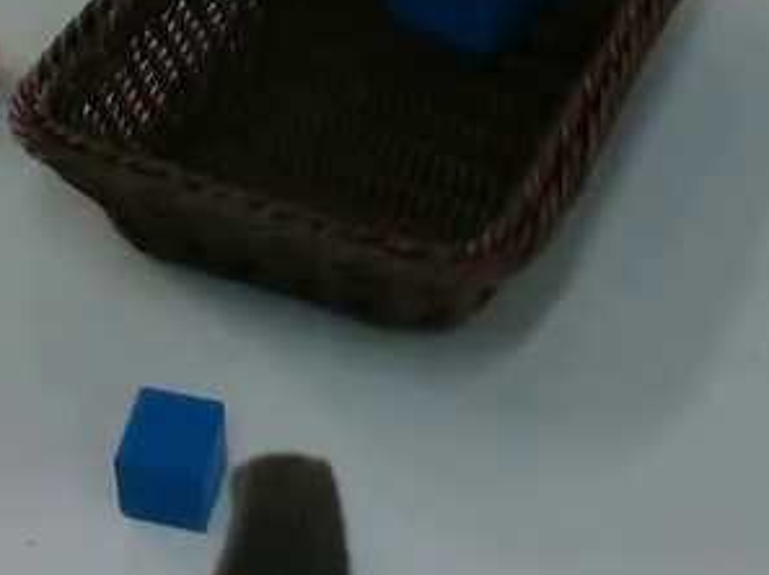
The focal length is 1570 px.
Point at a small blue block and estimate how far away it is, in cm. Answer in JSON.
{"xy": [174, 449], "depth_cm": 48.0}
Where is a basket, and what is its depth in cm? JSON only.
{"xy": [265, 133], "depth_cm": 61.3}
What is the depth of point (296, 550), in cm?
9.8
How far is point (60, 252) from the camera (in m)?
0.586
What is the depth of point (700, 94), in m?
0.642
